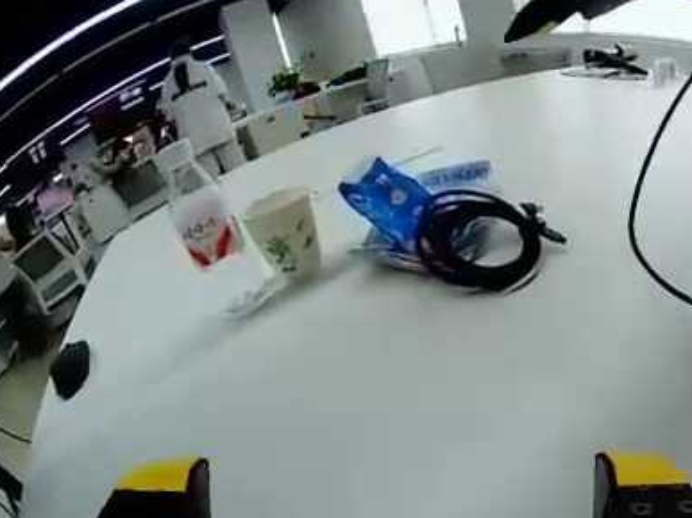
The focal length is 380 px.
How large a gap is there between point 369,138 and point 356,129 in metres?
0.164

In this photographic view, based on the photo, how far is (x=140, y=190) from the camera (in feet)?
7.712

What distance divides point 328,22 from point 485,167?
5.801 meters

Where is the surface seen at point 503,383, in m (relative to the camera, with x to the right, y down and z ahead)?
(0.094, 0.075, 0.204)

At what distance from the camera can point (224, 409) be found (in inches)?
10.33

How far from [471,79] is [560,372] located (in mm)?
1844

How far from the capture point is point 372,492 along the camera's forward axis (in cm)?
17.3

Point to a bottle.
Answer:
(199, 215)

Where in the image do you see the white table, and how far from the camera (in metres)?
(410, 442), 0.193 metres

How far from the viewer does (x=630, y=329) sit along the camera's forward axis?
19.6 cm

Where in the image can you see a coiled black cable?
(478, 242)

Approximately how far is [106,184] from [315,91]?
2146 mm

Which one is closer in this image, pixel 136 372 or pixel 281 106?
pixel 136 372

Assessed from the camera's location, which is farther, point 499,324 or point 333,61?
point 333,61

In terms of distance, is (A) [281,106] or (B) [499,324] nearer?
(B) [499,324]

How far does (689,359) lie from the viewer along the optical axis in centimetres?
15.6

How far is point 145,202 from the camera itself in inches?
94.99

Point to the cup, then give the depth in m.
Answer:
(283, 231), 0.354 m

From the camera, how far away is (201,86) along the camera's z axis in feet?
7.776

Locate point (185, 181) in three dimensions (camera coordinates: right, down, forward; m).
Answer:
(-0.144, -0.070, 0.309)

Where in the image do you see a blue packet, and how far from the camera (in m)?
[392, 204], 0.365 m

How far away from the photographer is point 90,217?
443.6 centimetres
